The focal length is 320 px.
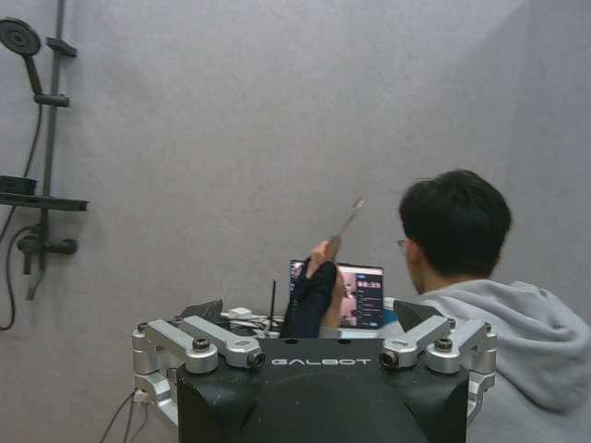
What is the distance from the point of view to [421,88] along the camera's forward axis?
4.598 ft

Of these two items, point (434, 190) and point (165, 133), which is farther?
point (165, 133)

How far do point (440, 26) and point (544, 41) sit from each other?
0.432 meters

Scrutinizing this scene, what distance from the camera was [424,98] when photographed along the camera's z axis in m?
1.405

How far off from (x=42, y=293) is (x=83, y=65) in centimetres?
90.4

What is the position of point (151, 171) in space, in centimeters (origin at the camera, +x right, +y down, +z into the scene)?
(-56.5, -19.7, 126.2)

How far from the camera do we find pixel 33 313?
4.031 feet

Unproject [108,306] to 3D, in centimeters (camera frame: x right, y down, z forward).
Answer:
(-74.2, 34.6, 126.2)

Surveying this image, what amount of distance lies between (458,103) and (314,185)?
0.763 metres

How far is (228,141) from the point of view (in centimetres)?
129.3

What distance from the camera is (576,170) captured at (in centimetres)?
114.8

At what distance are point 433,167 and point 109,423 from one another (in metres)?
1.750

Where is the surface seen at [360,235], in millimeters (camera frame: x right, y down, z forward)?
(289, 66, 1385)

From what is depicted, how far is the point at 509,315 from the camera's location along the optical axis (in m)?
0.483

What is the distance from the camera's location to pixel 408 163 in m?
1.406

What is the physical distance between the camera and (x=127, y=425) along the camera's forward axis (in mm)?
1284

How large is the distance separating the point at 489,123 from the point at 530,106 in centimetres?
16.1

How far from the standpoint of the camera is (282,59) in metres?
1.307

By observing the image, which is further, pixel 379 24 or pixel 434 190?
pixel 379 24

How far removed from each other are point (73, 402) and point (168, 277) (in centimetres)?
63.0
